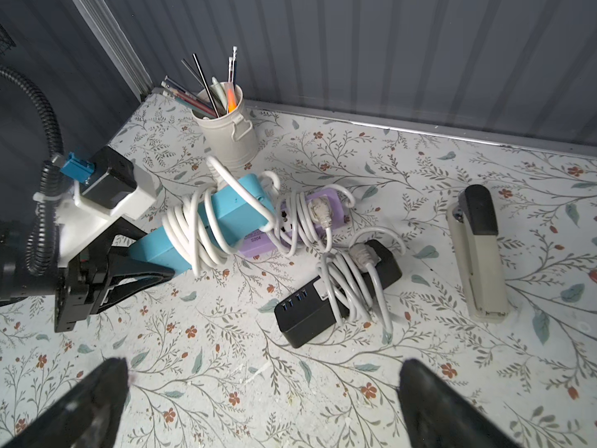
If this photo were rotated a full 360 degrees, would the black power strip @ x=336, y=300 end up to the right or left of the stapler?
left
Of the stapler or the blue power strip @ x=236, y=213, which one would someone be wrong to call the one on the right in this photo?
the blue power strip
Which side of the black power strip @ x=336, y=300 would I tap, right or left as seen in the image, to move it closer to the blue power strip @ x=236, y=213?
right
